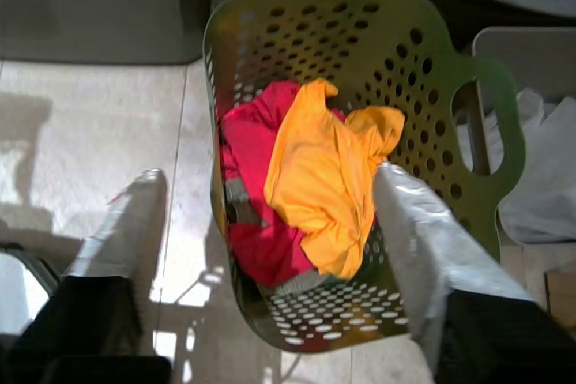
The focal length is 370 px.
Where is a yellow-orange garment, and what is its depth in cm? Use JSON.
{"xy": [329, 153], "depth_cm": 52.3}
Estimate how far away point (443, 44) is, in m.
0.421
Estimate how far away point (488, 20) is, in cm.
45.7
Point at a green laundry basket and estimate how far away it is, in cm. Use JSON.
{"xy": [357, 34], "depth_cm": 50.5}
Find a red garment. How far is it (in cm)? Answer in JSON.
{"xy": [265, 246], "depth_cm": 54.2}
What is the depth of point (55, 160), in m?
0.661
